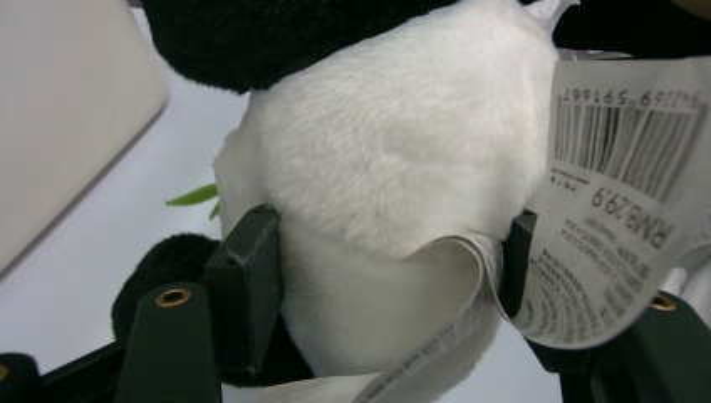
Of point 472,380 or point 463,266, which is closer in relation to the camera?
point 463,266

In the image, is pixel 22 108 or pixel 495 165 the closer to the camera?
pixel 495 165

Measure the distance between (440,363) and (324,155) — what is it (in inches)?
2.36

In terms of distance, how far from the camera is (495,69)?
0.091 meters

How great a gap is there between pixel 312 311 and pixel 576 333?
64mm

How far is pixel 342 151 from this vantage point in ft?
0.302

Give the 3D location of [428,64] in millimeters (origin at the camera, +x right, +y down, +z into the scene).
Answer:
(18, -34, 91)

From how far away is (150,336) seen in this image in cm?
5.6

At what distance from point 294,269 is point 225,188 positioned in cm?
4.0

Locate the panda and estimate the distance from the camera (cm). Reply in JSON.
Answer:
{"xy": [378, 168], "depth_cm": 9.1}

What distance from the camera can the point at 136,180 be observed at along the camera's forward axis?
29.6 centimetres

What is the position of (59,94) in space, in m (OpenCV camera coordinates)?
(-0.198, -0.071, 0.241)

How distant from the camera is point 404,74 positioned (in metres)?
0.091

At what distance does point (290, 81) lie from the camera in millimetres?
98

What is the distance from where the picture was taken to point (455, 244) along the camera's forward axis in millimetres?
86

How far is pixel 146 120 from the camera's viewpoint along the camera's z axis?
0.320 m

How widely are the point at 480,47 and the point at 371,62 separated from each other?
28 millimetres
